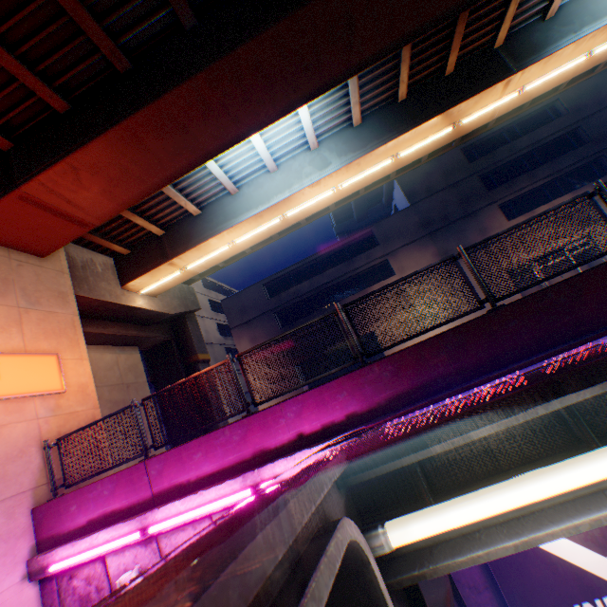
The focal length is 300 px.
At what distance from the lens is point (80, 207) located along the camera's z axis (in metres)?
8.20

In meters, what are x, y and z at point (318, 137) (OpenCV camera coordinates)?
(0.56, -6.33, 11.54)

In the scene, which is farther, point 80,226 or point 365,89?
point 365,89

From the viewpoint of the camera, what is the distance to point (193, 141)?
775 centimetres

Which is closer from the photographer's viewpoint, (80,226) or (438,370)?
(438,370)

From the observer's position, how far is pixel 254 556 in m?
0.49

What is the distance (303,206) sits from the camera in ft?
40.5

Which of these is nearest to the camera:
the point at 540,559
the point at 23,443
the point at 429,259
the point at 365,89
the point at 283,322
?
the point at 540,559

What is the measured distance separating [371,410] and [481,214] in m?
25.7

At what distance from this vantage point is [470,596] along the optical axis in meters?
4.42

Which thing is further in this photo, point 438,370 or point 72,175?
point 72,175

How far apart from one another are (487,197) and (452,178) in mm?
3263

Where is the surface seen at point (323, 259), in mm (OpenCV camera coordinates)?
(1930, -4173, 28719)

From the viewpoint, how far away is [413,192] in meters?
26.7

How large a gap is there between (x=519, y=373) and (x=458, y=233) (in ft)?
77.9

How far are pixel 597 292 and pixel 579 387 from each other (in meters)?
4.98

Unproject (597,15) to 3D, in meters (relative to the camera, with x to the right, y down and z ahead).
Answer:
(9.60, -9.38, 9.89)

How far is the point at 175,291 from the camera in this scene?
1645 cm

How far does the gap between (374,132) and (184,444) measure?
11474 millimetres

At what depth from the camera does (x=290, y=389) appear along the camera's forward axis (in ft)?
20.2

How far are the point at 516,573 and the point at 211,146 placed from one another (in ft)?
34.0

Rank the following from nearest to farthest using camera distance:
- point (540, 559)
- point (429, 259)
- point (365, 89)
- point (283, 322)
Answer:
point (540, 559), point (365, 89), point (429, 259), point (283, 322)

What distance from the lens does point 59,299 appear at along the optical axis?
9.27m
